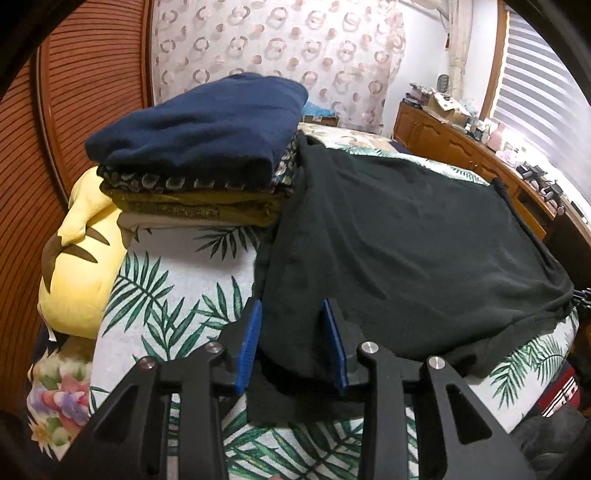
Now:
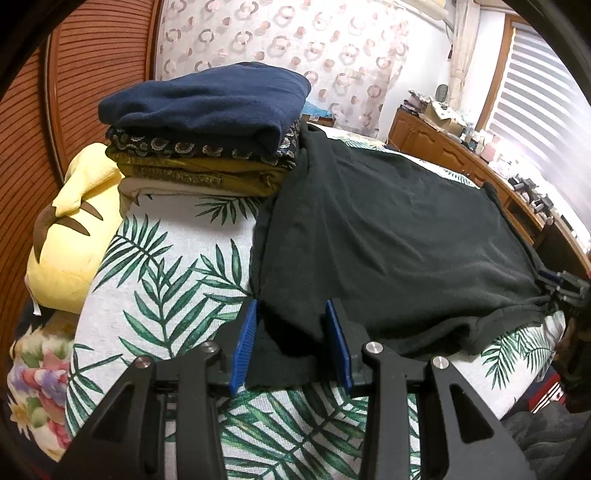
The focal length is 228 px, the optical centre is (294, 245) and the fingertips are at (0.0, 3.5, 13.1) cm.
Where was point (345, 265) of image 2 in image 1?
[349, 298]
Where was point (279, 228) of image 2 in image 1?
[280, 262]
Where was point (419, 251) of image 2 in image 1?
[425, 271]
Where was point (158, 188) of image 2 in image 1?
[156, 223]
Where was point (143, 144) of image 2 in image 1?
[133, 181]
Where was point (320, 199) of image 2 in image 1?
[322, 223]
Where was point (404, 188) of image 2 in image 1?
[410, 197]
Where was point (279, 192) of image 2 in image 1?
[280, 219]
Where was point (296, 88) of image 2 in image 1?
[290, 102]
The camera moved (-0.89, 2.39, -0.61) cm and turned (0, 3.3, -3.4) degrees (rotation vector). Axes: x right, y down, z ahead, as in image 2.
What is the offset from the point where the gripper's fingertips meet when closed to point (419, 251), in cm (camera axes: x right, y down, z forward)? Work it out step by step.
Same point in image 1: (425, 271)
Lens distortion: too large to triangulate
Depth ≈ 18.0 cm
Right of the camera ≈ 11.1 cm
Down from the camera ≈ 0.5 cm
Offset = (right, down, depth) - fingertips = (11.1, 0.5, 18.0) - (0.0, 3.5, 13.1) = (11.1, -3.0, 4.9) cm
Between the fingers? no
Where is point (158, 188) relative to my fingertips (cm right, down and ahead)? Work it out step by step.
Same point in image 1: (156, 223)
Lens distortion: too large to triangulate
Depth ≈ 17.8 cm
Right of the camera ≈ -12.5 cm
Down from the camera ≈ -5.2 cm
Offset = (right, down, depth) - fingertips = (-12.5, -5.2, 17.8) - (0.0, 3.5, 13.1) = (-12.5, -8.7, 4.7) cm
Between the fingers? no
